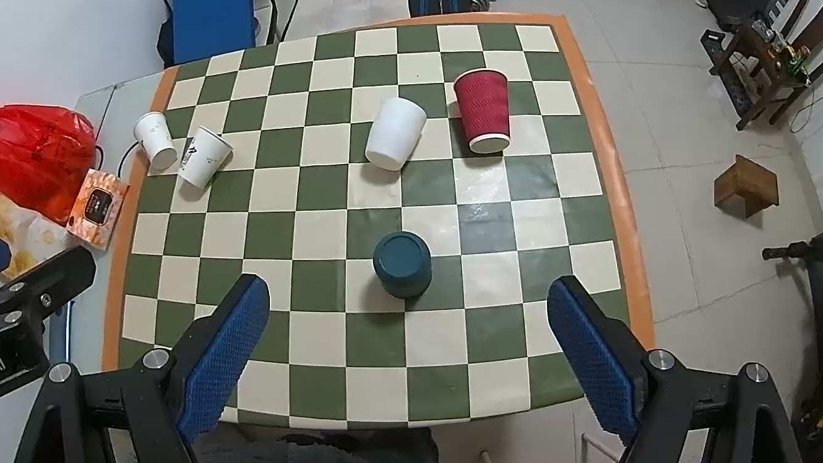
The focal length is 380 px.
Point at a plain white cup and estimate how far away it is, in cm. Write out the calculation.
Pixel: (397, 126)
Edges: (379, 166), (409, 101)
Size in pixels = sqrt((409 - 379)^2 + (166 - 101)^2) = 72 px
Real size: about 10.3 cm
Distance from the camera = focal length * real size / size in pixels = 380 * 10.3 / 72 = 54.4 cm
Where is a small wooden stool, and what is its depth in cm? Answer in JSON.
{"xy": [734, 185], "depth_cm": 112.5}
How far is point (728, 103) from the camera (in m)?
1.483
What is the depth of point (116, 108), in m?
0.688
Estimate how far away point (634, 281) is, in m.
0.476
